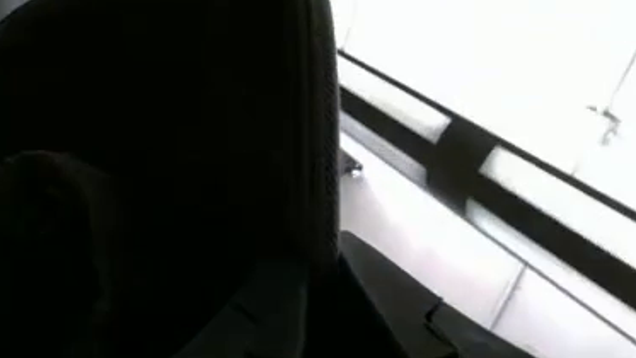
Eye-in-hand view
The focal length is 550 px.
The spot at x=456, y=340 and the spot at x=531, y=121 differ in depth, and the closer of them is the spot at x=456, y=340.
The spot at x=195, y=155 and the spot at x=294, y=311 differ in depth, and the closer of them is the spot at x=294, y=311.
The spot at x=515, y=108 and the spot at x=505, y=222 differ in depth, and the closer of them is the spot at x=505, y=222.
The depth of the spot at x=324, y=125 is 11 centimetres.
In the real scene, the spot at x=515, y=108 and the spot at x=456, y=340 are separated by 280 centimetres, point to point.
